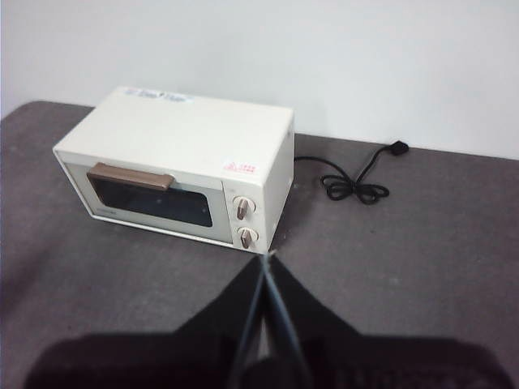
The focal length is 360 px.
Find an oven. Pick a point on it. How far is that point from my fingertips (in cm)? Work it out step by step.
Where the fingertips would meet: at (265, 263), depth ~ 13.4 cm
Oven: at (173, 165), depth ~ 54.7 cm
Forward = object depth - fingertip depth = 54.7 - 13.4 = 41.3 cm
Right of the fingertips ~ -13.8 cm
Down from the fingertips ~ -6.7 cm
Straight-line distance = sqrt(forward**2 + right**2 + down**2) = sqrt(41.3**2 + (-13.8)**2 + (-6.7)**2) = 44.1 cm
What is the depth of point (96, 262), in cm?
67.0
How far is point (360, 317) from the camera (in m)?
0.591
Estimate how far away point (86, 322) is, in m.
0.591
